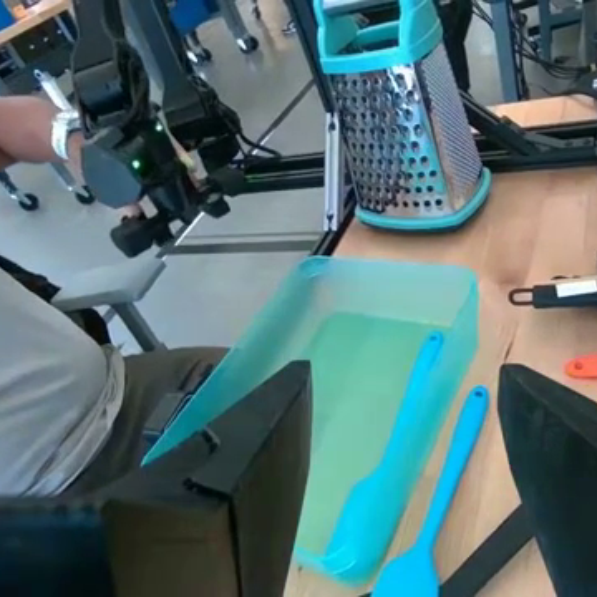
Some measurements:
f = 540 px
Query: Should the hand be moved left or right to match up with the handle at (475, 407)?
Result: Pretty sure it's right.
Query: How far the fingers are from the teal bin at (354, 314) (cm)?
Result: Looks like 44.3cm.
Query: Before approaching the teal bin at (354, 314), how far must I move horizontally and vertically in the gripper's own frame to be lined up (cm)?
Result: Shift 1.8cm left and 15.6cm down.
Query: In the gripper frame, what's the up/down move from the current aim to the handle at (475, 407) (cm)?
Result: Jog 17.2cm down.
